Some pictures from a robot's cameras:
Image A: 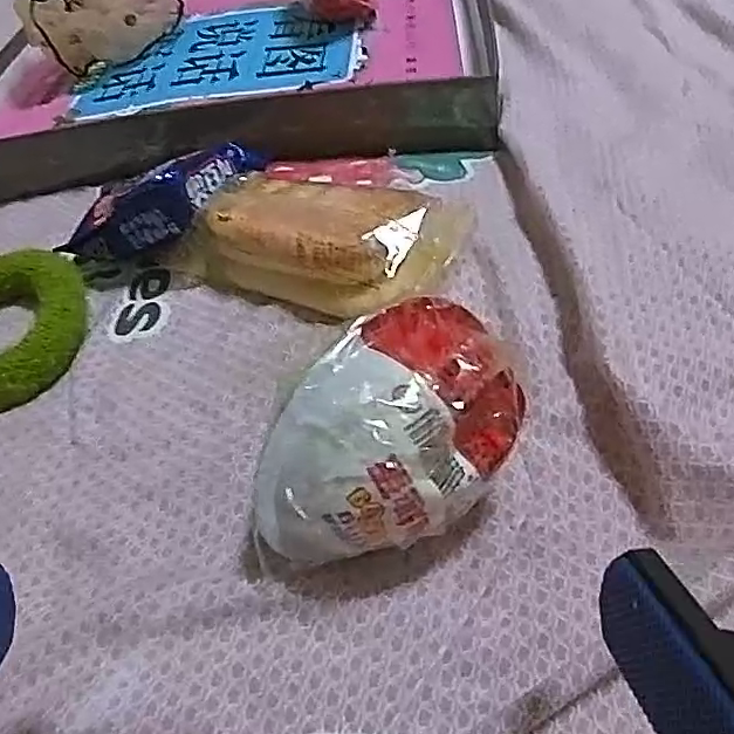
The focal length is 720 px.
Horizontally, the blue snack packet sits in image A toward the left.
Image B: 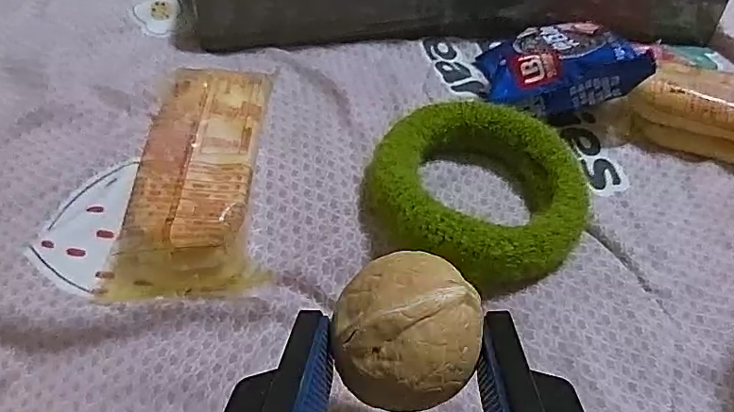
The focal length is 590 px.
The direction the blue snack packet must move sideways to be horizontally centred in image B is left.
